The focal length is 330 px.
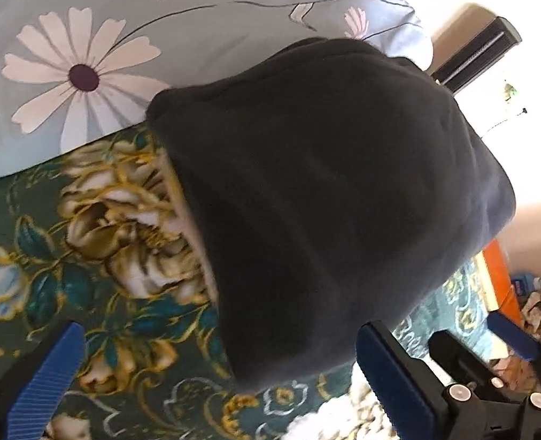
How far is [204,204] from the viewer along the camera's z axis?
209mm

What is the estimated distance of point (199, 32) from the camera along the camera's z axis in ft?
1.244

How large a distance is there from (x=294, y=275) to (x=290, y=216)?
0.035 metres

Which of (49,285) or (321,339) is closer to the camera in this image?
(321,339)

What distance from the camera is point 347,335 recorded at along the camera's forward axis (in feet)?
0.630

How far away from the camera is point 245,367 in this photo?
0.583 ft

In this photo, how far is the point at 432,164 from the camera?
243 millimetres

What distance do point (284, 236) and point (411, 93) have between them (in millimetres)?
183

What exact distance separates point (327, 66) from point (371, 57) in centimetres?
5.3

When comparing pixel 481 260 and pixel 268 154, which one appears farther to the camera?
pixel 481 260

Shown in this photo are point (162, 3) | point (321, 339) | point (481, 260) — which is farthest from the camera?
point (481, 260)

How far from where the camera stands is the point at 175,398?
293 millimetres

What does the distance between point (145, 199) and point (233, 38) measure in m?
0.252

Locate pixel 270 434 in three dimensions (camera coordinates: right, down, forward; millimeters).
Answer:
(10, 247, 323)

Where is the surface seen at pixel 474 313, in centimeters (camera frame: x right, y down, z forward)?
(42.6, 18.7, 56.0)

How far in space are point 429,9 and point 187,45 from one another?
1655 millimetres

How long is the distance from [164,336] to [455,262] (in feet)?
0.937

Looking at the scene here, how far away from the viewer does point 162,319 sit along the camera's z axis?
31.5cm

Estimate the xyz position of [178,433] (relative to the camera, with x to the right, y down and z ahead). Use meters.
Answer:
(-0.086, 0.224, 0.281)

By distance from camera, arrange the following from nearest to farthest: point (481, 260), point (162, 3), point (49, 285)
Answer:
point (49, 285)
point (162, 3)
point (481, 260)

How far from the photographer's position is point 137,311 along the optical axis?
12.04 inches

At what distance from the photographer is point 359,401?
1.274ft

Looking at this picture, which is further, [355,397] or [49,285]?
[355,397]
